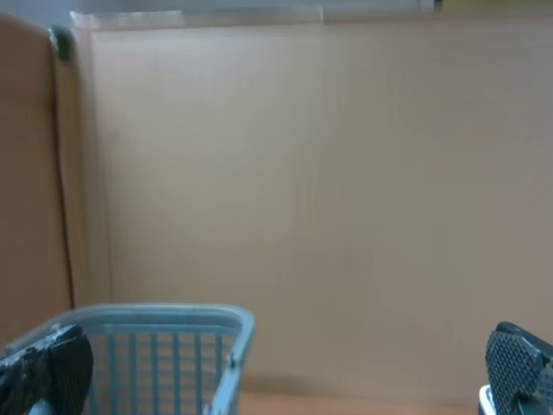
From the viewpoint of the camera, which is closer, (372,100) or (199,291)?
(372,100)

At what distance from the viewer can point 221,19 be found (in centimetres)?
75.0

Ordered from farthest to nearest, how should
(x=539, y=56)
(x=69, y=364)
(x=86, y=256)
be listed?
1. (x=86, y=256)
2. (x=539, y=56)
3. (x=69, y=364)

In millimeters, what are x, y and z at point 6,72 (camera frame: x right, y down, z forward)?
(-453, -227, 662)

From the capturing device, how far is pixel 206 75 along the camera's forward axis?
0.77 m

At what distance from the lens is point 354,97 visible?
0.73 metres

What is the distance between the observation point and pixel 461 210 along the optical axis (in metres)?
0.71

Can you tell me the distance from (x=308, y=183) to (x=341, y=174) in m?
0.07

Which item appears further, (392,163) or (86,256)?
(86,256)

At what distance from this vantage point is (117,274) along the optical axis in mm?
868

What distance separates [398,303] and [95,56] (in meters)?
0.80

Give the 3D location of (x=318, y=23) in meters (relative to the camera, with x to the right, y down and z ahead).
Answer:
(0.080, -0.345, 0.719)

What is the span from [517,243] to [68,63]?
946 millimetres

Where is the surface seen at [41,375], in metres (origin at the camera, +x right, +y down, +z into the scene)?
(-0.045, 0.032, 0.076)

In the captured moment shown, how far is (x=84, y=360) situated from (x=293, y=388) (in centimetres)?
81.8

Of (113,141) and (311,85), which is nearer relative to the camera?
(311,85)

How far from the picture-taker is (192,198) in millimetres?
811

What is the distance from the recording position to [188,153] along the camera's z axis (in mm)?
800

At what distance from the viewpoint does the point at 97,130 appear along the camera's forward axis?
2.730 feet

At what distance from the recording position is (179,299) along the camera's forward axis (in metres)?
0.85

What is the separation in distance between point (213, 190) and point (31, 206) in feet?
1.07

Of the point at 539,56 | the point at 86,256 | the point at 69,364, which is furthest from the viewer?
the point at 86,256

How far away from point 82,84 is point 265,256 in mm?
527
